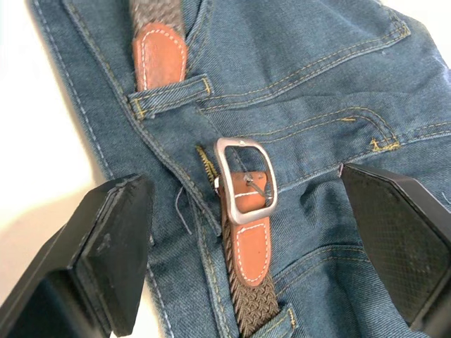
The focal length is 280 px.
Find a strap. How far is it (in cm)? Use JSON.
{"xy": [246, 241], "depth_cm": 10.5}
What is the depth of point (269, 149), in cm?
13.1
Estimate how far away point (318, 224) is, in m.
0.139
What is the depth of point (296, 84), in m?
0.151
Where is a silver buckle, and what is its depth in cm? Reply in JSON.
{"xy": [237, 217], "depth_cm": 9.9}
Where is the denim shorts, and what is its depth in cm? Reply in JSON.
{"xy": [332, 82], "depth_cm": 15.9}
